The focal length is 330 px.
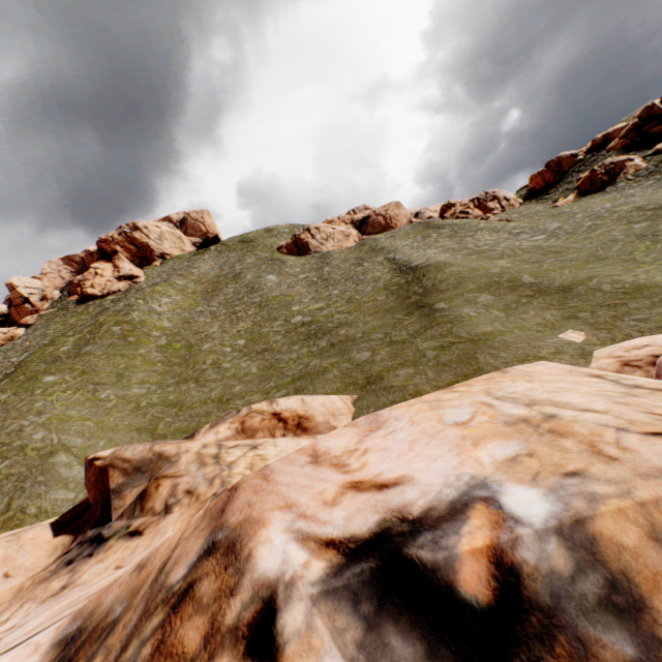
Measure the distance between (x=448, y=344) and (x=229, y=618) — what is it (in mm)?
16420

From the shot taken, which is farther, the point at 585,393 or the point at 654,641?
the point at 585,393

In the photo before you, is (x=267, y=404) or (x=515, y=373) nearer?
(x=515, y=373)

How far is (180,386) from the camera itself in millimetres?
24859

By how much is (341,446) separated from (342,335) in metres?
20.6

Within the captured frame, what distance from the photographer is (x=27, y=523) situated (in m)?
13.3

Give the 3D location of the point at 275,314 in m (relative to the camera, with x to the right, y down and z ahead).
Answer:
(-5.84, -1.69, 34.94)

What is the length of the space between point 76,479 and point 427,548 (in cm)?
1906

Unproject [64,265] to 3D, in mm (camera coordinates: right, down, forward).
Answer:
(-58943, -14536, 73250)

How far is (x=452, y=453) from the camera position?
11.2 feet

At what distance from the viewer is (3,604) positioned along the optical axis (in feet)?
28.7

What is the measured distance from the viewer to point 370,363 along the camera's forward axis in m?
19.2

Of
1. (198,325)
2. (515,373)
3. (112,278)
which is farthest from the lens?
(112,278)

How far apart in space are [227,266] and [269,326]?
34080mm

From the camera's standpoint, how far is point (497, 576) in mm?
2082

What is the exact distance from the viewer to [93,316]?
5628 centimetres

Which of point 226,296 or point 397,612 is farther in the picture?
point 226,296

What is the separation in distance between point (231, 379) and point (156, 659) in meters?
23.2

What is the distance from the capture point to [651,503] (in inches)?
85.4

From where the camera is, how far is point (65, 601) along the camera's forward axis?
6453 millimetres

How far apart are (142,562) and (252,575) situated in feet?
6.61

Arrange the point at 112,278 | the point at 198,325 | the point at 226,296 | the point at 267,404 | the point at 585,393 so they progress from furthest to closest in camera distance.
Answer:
the point at 112,278, the point at 226,296, the point at 198,325, the point at 267,404, the point at 585,393

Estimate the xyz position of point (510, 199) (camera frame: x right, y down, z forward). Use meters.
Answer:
(29.52, -21.69, 54.44)
